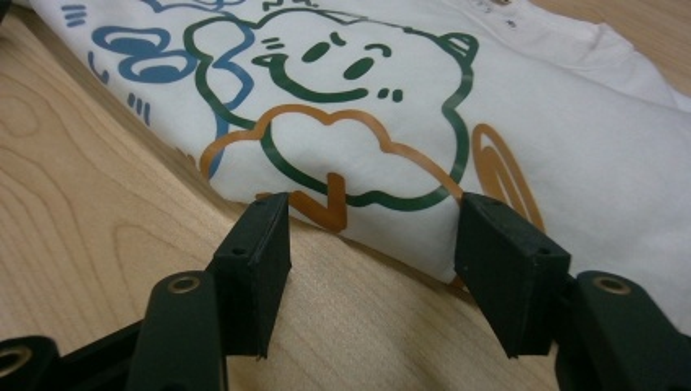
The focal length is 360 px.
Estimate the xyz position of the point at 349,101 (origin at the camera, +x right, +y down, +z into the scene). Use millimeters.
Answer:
(2, -31, 118)

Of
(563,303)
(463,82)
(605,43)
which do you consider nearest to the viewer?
(563,303)

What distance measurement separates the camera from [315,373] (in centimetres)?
9.9

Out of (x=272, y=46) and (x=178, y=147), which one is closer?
(x=178, y=147)

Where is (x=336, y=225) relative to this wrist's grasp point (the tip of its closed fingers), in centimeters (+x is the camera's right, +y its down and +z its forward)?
(-1.2, 0.4, 0.5)

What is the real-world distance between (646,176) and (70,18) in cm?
19.2

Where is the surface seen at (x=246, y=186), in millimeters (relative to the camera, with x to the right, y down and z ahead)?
(-31, -3, 113)

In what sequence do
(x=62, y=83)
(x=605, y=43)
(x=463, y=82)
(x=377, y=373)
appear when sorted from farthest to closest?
(x=605, y=43), (x=62, y=83), (x=463, y=82), (x=377, y=373)

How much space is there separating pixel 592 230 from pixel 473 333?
4.5 centimetres

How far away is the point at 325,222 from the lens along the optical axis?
0.387 feet

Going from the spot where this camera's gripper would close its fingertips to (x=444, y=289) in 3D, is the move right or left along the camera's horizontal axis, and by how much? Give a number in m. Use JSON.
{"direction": "right", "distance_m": 0.024}

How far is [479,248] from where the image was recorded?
81 mm

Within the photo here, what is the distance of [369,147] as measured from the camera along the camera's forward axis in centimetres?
11.2

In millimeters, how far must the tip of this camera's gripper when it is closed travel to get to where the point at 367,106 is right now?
36

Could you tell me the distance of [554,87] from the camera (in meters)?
0.125

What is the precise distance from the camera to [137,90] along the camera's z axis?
0.359ft

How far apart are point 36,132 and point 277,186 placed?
9.7cm

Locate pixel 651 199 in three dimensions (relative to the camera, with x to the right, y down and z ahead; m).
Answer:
(0.085, 0.001, 0.097)

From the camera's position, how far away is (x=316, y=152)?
0.111m

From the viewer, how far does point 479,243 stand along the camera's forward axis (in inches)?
3.20

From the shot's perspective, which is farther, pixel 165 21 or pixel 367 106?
pixel 165 21

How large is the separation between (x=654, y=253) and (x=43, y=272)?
17.1 centimetres

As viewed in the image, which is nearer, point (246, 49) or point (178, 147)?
point (178, 147)

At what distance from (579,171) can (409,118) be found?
5.6 centimetres

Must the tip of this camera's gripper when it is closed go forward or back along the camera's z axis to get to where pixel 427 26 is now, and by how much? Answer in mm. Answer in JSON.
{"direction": "forward", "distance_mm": 35}

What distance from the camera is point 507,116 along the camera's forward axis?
0.117 m

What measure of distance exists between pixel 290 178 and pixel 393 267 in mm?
45
